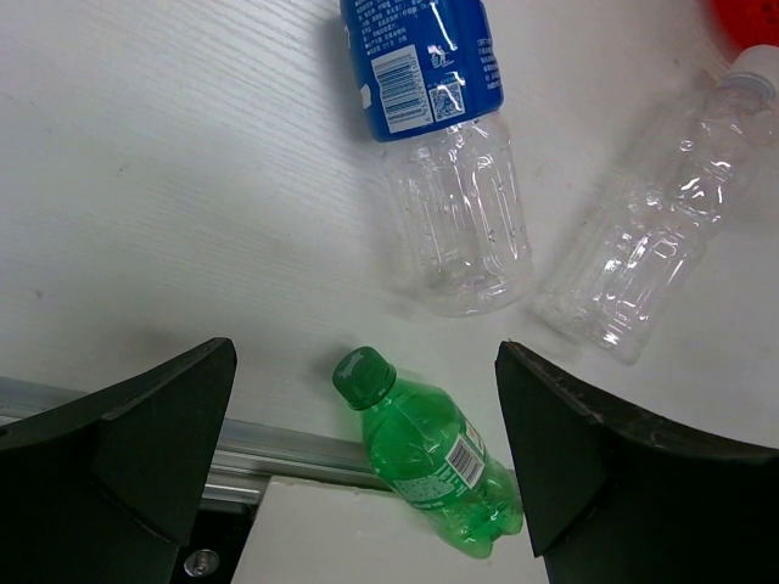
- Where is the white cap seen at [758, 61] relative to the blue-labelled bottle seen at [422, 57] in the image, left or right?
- Right
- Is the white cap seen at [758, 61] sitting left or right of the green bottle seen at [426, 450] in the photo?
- Right
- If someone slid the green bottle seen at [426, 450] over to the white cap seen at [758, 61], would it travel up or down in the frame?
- Up
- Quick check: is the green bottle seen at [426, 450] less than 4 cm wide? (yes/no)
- No
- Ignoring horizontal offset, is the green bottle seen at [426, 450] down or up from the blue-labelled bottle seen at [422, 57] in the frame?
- Down
